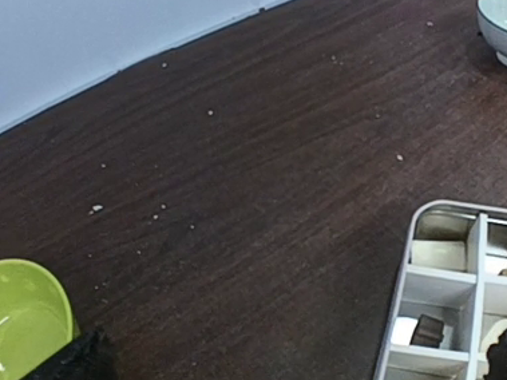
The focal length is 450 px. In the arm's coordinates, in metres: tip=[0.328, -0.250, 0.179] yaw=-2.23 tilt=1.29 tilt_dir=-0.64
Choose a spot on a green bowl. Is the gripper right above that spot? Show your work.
Green bowl: at (6, 317)
Spot straight below the gripper: below the image
Error right in the image: about -0.215 m
Error up in the image: about 0.064 m
Image right, in the arm's axes = (cos(yaw), sin(yaw)) = (cos(-2.23), sin(-2.23)) = (-0.612, -0.790)
Image up, in the arm's axes = (-sin(yaw), cos(yaw)) = (0.790, -0.612)
Move = error right * image right + error up * image up = -0.215 * (-0.612, -0.790) + 0.064 * (0.790, -0.612) = (0.182, 0.131) m
New position = tip + move = (0.328, -0.250) + (0.182, 0.131) = (0.510, -0.119) m
Length of the move = sqrt(0.182^2 + 0.131^2) = 0.224 m
Lined up (within 0.02 m)? 0.224 >= 0.02, so no
